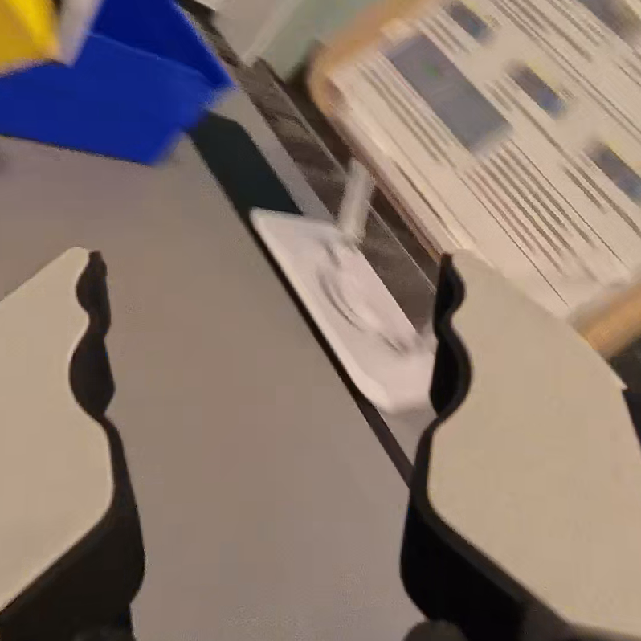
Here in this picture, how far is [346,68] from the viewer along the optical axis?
0.552m

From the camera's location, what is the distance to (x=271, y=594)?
0.349 metres

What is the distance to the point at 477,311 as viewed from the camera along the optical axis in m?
0.109

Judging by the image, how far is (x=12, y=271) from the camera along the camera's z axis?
36.6 cm

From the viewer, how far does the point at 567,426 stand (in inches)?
3.43

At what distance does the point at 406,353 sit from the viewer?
2.086 feet

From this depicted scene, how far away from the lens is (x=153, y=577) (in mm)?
307
